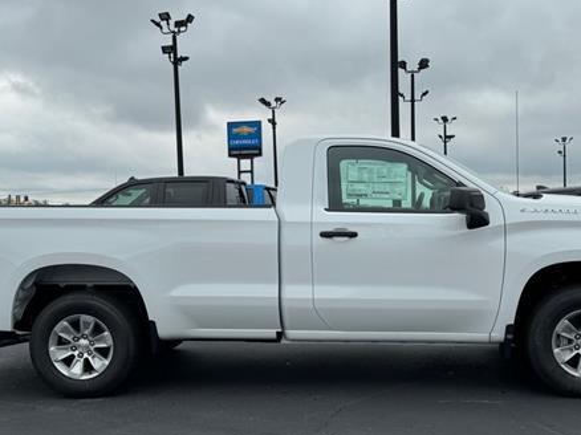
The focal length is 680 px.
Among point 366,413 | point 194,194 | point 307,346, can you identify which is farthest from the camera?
point 194,194

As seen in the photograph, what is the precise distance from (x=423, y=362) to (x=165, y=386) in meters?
2.48

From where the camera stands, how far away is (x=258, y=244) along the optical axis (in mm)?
5321

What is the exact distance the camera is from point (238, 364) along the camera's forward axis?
6676 mm

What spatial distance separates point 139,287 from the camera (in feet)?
17.8

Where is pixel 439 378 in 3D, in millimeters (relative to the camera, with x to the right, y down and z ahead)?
(1321, 1426, 5903)

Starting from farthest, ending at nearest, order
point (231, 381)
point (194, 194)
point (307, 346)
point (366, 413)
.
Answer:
point (194, 194), point (307, 346), point (231, 381), point (366, 413)

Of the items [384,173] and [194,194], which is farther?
[194,194]

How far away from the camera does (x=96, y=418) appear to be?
16.3 feet

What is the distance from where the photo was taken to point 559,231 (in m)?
5.13

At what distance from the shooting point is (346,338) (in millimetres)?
5335

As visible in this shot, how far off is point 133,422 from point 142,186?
6656mm

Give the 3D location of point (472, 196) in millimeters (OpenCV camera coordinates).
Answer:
(1322, -148, 4892)

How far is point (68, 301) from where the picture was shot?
18.2 ft

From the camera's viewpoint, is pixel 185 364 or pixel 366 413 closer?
pixel 366 413

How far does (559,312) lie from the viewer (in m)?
5.10

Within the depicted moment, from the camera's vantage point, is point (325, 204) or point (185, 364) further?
point (185, 364)

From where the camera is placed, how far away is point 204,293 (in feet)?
17.6

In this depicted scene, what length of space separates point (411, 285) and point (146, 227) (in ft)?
7.04

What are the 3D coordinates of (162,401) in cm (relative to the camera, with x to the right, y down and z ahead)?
(-103, 147, 539)

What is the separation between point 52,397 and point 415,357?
11.3ft

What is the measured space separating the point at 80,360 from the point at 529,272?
364cm

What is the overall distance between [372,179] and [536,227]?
52.3 inches
